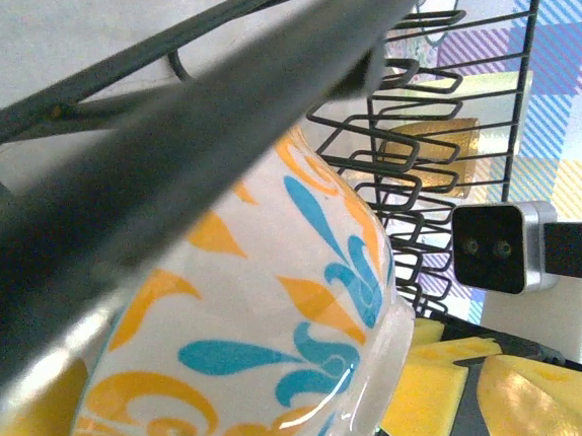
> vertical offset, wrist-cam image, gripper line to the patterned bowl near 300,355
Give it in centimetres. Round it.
Looks like 2 centimetres up.
